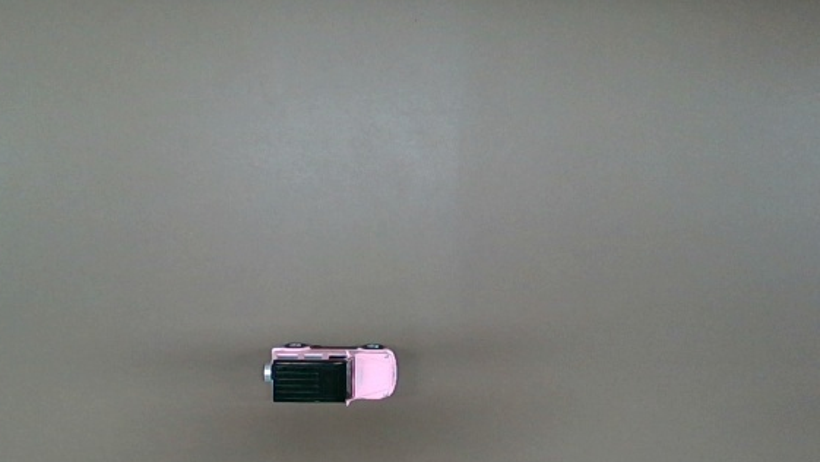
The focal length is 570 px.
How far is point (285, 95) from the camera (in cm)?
57.1
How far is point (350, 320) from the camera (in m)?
0.592
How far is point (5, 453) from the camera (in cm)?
60.4
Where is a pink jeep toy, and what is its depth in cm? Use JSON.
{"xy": [304, 373], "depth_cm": 54.5}
